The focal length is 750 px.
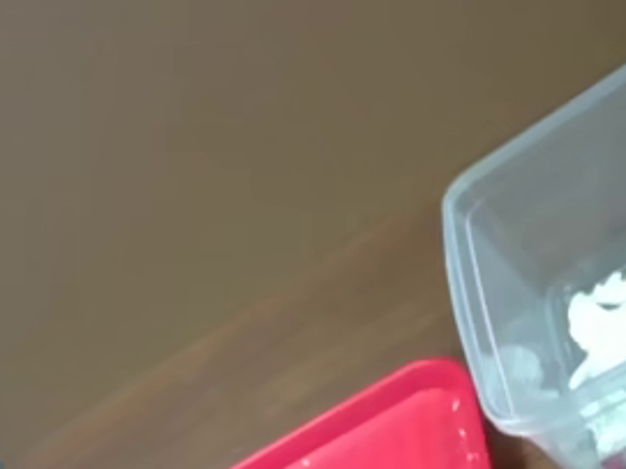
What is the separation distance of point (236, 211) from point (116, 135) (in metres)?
0.113

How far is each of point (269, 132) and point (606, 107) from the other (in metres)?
0.324

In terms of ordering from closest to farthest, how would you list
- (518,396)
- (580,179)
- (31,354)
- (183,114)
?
(518,396) < (580,179) < (183,114) < (31,354)

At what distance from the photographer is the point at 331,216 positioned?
2.204ft

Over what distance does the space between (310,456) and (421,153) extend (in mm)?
275

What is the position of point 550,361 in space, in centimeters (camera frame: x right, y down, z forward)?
(12.1, 6.5, 36.6)

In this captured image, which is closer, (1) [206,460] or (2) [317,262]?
(1) [206,460]

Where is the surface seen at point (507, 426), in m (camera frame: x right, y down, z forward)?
(0.065, 0.064, 0.241)

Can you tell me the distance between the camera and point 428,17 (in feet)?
1.874

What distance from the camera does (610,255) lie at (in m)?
0.411

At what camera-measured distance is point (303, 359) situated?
0.584 m

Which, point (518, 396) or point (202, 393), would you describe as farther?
point (202, 393)

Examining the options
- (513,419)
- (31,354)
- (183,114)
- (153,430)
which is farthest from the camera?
(31,354)

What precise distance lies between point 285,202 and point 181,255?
0.112m

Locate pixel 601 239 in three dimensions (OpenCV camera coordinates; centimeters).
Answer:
(16.6, 0.2, 41.2)

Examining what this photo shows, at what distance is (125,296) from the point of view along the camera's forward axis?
73.7 cm

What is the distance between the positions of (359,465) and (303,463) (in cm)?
5.2

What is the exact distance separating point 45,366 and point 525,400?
2.014 feet

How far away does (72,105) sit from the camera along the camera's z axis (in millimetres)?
637

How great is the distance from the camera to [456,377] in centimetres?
42.5

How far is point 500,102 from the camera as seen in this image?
1.971 ft

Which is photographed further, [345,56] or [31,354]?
[31,354]

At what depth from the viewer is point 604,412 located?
232 millimetres
